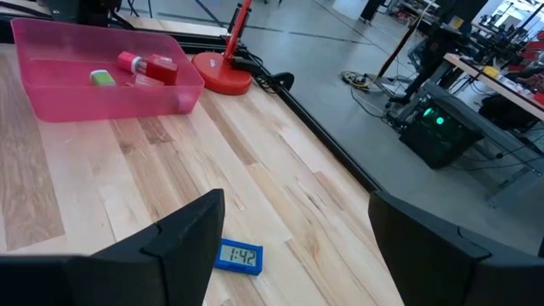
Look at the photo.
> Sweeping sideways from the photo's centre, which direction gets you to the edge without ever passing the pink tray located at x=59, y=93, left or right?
right
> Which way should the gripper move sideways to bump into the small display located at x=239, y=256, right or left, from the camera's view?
left
